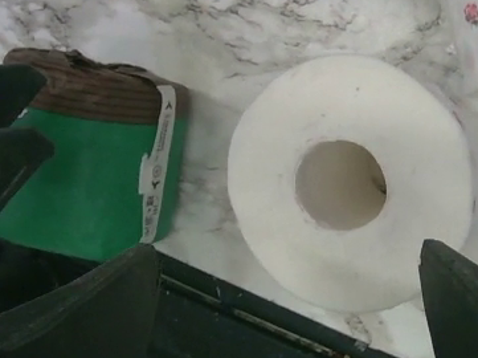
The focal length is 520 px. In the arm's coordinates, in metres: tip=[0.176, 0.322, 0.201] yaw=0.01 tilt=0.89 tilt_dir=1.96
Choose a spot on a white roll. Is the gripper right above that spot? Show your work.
White roll: at (350, 167)
Going straight down, the gripper lands at: (366, 224)
Error right in the image ≈ -0.015 m
Error up in the image ≈ 0.022 m
Image right, in the arm's axes = (cos(yaw), sin(yaw)) = (cos(0.01), sin(0.01)) = (1.000, 0.010)
Image up, in the arm's axes = (-sin(yaw), cos(yaw)) = (-0.010, 1.000)
Move = error right × image right + error up × image up = -0.015 × (1.000, 0.010) + 0.022 × (-0.010, 1.000) = (-0.015, 0.022) m
Target = tip + move = (0.176, 0.322) + (-0.015, 0.022) = (0.161, 0.344) m
Distance to move = √((-0.015)² + 0.022²) = 0.027 m
Lined up (within 0.02 m)? 0.027 ≥ 0.02, so no
